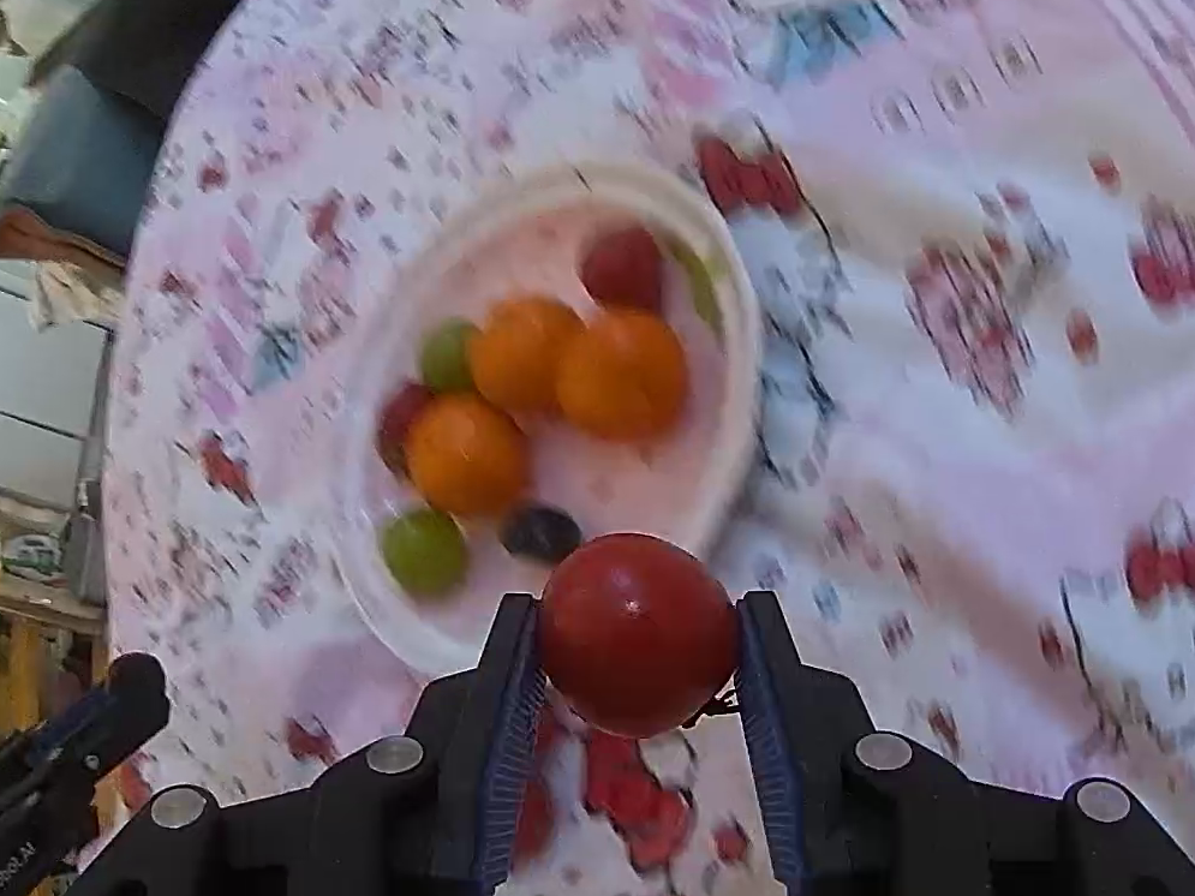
Q: From the camera's viewpoint, does the small dark round fruit near 619,270 sit closer or farther than the red cherry tomato near 632,623?
A: Farther.
Q: Thinking about the red cherry tomato near 632,623, would the white plate near 519,238 need to go farther away from the camera or closer to the camera to end up in the same spot?
A: Closer.
Q: Given the small dark round fruit near 619,270, is the red cherry tomato near 632,623 down or up from it in the picture?
A: Down.
Q: For grasp planning: is the width of the red cherry tomato near 632,623 less than 0.067 m? (Y/N)
A: Y.
Q: Destination is the white plate near 519,238. Moving the pink cloth near 1139,22 there: closer to the camera or farther from the camera?
A: Farther.
Q: Seen from the wrist camera, is moving the pink cloth near 1139,22 toward the small dark round fruit near 619,270 a move to the right or to the left?
A: Left.
